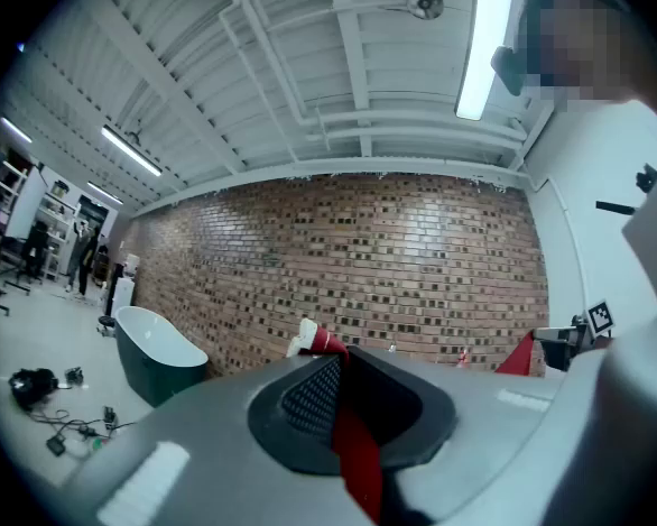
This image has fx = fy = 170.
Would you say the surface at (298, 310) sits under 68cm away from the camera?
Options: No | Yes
No
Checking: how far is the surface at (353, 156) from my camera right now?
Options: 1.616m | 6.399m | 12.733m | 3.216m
1.616m
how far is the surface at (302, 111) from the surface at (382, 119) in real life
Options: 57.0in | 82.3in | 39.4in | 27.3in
27.3in
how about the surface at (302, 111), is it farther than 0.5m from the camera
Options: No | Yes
Yes
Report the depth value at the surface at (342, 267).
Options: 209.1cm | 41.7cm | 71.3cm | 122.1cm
122.1cm
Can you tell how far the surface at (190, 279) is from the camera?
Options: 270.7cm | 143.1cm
143.1cm
